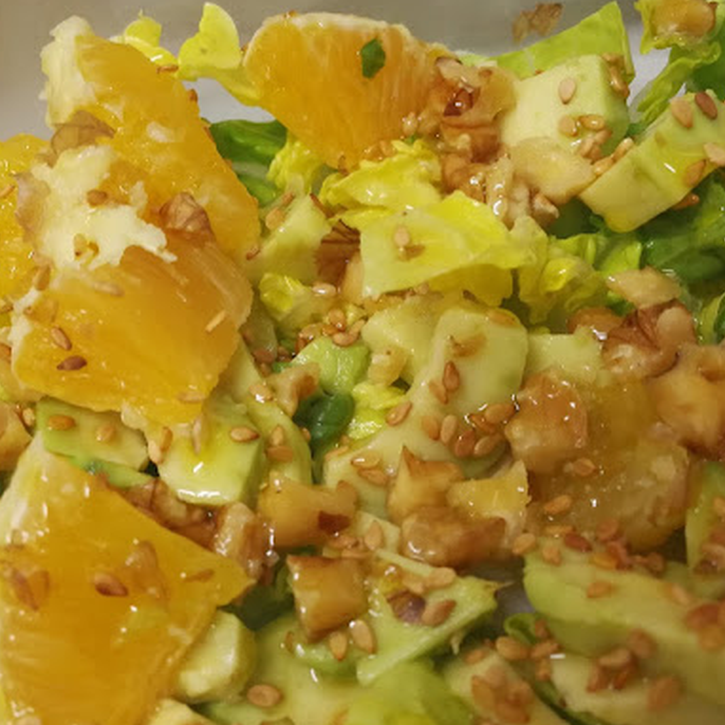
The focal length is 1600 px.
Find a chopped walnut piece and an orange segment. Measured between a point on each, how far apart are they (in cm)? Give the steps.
Chopped walnut piece: pixel (547, 424), depth ~ 22.5 cm
Orange segment: pixel (80, 612), depth ~ 21.1 cm
Offset in the image plane ~ 6.9 cm
Depth offset = 22.5 - 21.1 = 1.4 cm
Straight-line distance = sqrt(offset in the image plane**2 + depth offset**2) = sqrt(6.9**2 + 1.4**2) = 7.0 cm
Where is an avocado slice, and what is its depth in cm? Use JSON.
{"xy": [680, 650], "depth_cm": 19.9}
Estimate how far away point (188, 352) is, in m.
0.230
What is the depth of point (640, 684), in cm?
20.3
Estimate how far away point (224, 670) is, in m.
0.213
